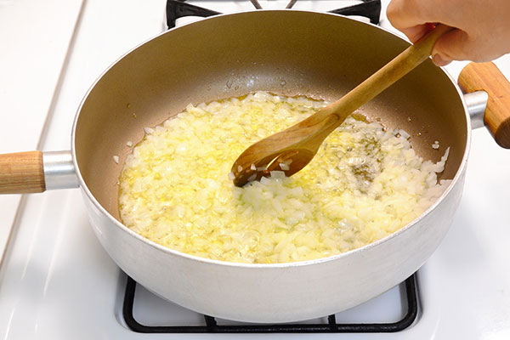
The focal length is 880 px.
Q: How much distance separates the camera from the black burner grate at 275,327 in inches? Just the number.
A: 22.5
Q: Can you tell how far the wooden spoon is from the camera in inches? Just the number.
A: 24.2
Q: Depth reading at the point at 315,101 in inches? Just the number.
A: 29.7
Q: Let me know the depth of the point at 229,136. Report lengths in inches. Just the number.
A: 28.1
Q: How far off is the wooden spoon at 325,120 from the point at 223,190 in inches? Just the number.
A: 3.8
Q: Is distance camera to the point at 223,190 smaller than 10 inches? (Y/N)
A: N.
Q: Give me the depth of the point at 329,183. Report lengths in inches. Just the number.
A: 26.3
